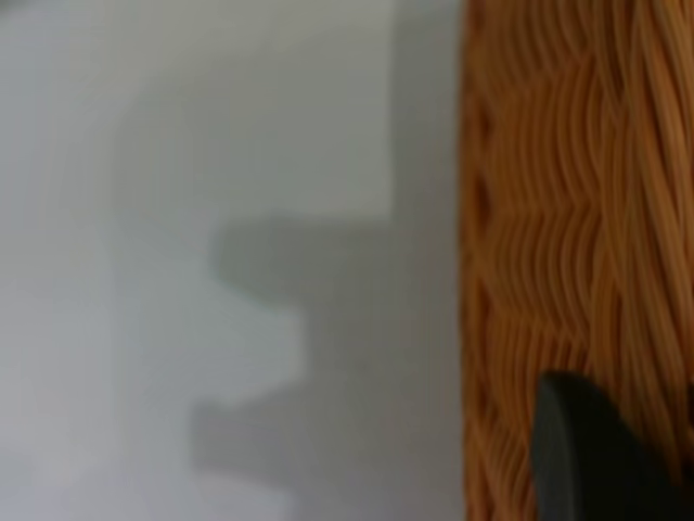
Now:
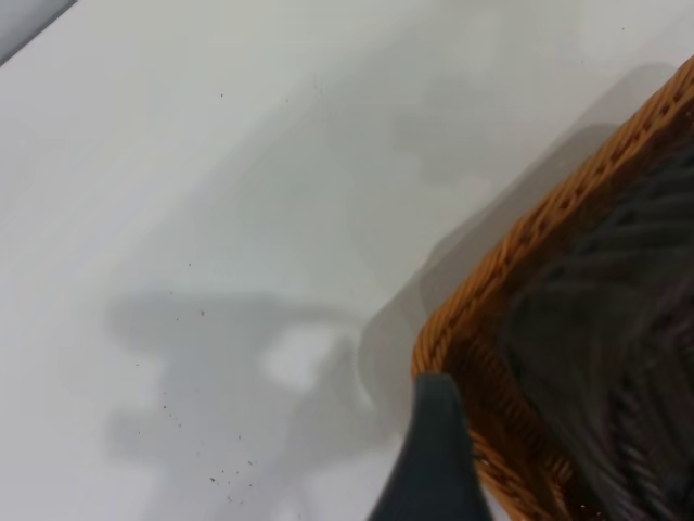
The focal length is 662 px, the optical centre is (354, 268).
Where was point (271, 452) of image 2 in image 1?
out of view
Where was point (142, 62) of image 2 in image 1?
out of view
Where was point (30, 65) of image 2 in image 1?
out of view
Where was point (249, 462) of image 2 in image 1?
out of view
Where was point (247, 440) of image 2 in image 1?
out of view
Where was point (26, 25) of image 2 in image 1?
out of view
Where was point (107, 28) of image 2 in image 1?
out of view
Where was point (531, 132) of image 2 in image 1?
out of view
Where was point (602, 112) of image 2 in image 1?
out of view
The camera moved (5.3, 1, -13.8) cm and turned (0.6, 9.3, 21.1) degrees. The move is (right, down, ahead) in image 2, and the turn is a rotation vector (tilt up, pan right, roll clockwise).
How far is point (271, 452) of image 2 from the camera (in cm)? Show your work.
In image 1: out of view, so can't triangulate
Estimated depth: about 38.7 cm
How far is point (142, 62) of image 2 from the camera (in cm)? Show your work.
In image 1: out of view, so can't triangulate
Estimated depth: about 40.2 cm
